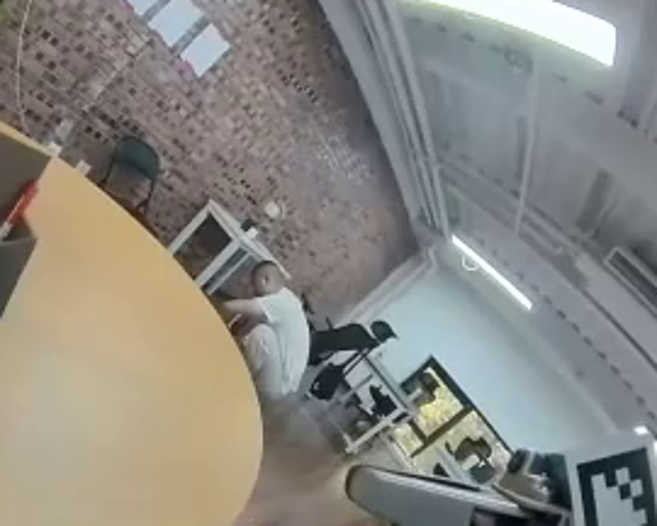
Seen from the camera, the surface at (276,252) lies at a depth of 390 cm.
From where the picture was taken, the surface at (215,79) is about 244 cm away.
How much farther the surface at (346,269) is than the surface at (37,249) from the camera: 459 cm.
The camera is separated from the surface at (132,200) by 243 cm.
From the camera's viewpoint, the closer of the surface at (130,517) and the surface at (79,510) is the surface at (79,510).
